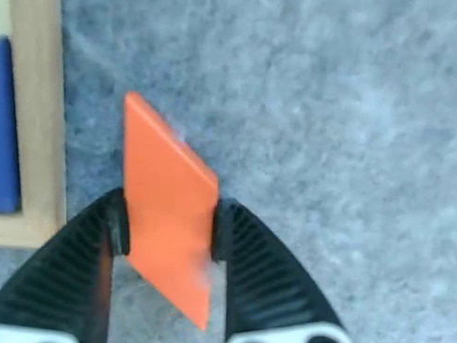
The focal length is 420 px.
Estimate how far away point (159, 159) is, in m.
0.11
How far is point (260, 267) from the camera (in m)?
0.09
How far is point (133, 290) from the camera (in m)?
0.13
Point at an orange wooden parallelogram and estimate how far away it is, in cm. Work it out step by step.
Location: (172, 189)
Endpoints: (128, 211), (213, 211)
Span in the image = 213 − 128 = 85 px
Real span ≈ 2.3 cm
Depth = focal length × real span ÷ span in the image = 420 × 2.3 ÷ 85 = 11.4 cm
